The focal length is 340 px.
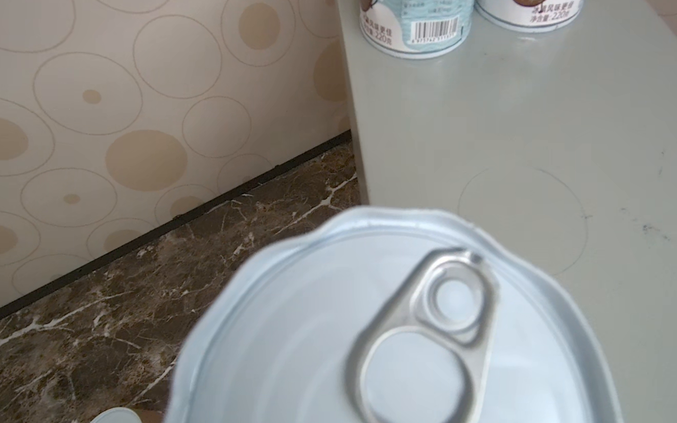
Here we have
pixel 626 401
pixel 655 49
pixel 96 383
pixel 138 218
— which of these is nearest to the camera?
pixel 626 401

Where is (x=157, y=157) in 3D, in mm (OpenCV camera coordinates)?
(-269, -74, 569)

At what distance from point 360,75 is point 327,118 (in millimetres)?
462

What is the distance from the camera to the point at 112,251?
635mm

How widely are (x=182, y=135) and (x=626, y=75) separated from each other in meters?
0.549

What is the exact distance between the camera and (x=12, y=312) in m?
0.599

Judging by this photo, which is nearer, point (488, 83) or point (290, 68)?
point (488, 83)

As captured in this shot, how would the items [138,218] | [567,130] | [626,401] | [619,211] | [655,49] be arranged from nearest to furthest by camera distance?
[626,401] < [619,211] < [567,130] < [655,49] < [138,218]

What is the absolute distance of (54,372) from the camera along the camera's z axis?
0.517 meters

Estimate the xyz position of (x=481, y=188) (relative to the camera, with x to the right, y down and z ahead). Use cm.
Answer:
(7.2, -1.1, 16.5)

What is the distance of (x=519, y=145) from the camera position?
17.6 centimetres

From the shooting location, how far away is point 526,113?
186mm

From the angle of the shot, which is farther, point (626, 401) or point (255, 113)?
point (255, 113)

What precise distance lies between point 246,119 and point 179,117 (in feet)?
0.320

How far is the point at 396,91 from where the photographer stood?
20.8 centimetres

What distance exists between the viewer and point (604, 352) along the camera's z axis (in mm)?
119

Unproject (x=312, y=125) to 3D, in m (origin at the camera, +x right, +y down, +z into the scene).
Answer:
(-0.043, -0.147, 0.668)

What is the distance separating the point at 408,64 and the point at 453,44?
3.2 cm

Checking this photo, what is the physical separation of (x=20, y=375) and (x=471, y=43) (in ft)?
2.249

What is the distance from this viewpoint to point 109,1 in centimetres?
42.3

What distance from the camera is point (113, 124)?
510 mm

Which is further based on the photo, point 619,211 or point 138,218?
point 138,218

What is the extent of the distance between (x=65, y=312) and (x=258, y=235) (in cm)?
30.0
